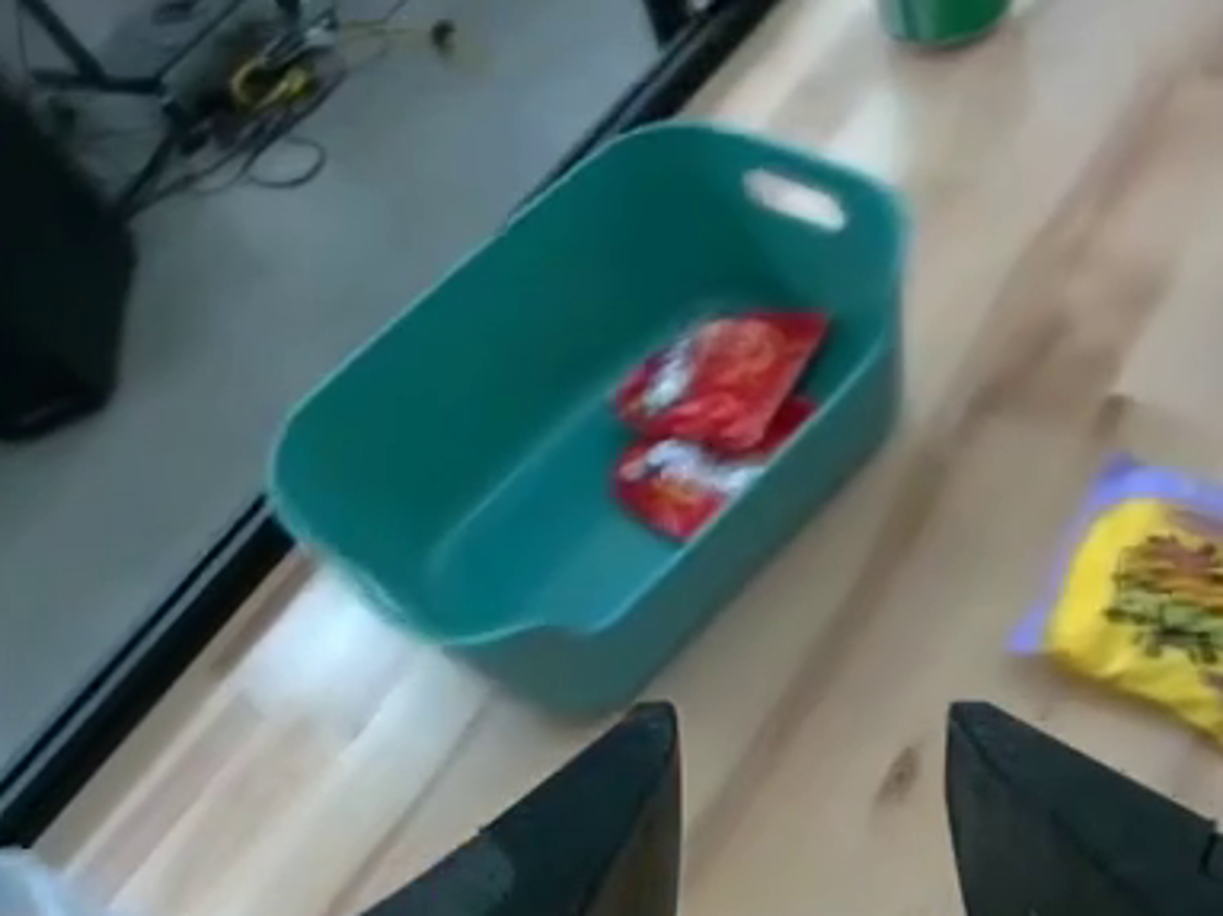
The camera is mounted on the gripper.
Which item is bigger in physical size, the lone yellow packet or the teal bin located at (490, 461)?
The teal bin
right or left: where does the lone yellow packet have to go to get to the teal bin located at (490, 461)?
Left
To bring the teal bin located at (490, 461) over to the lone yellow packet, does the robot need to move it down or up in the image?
Down
